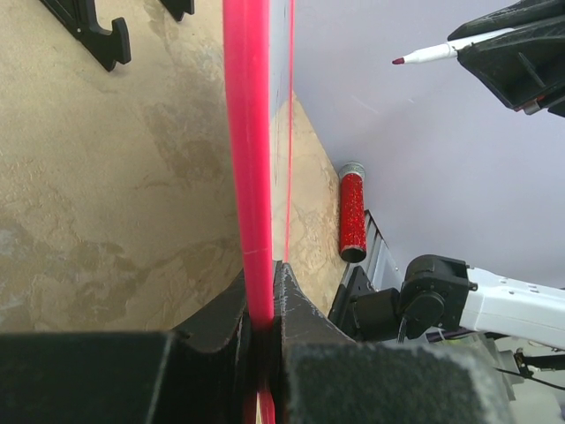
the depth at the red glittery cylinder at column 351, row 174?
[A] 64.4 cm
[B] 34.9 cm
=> [A] 64.4 cm
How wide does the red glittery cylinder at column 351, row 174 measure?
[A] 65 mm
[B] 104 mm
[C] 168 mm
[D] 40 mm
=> [D] 40 mm
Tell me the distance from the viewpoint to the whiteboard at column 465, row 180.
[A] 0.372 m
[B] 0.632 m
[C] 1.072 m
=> [B] 0.632 m
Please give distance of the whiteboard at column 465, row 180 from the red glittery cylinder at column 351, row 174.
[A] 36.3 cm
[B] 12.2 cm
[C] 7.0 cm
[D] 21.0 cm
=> [D] 21.0 cm
